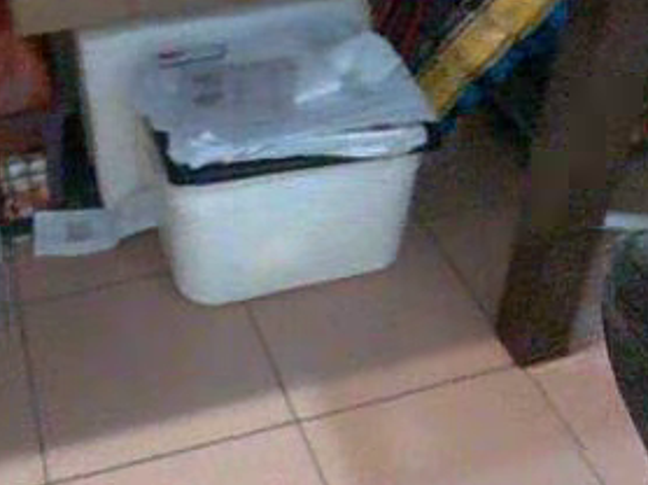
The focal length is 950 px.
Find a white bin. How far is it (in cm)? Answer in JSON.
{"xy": [271, 234], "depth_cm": 112.0}
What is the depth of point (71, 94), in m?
1.238
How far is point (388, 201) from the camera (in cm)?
113.5
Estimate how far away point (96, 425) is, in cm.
104.5
